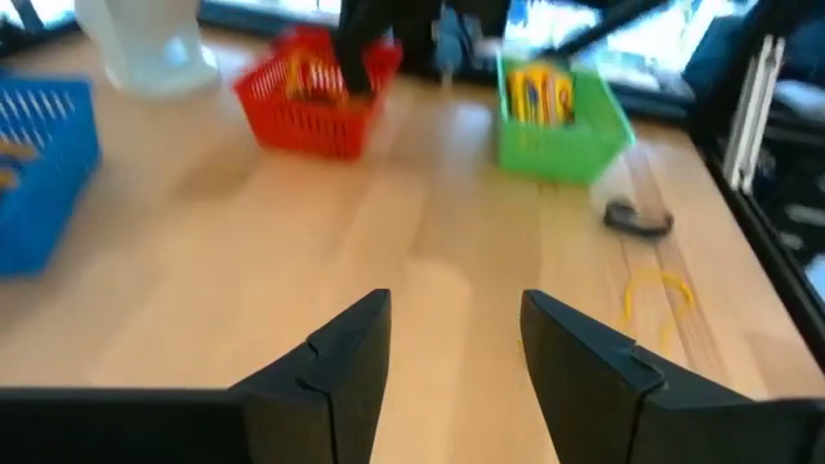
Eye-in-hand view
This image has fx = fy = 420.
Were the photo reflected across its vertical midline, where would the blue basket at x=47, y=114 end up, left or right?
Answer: right
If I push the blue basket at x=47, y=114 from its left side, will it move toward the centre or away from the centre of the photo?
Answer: toward the centre
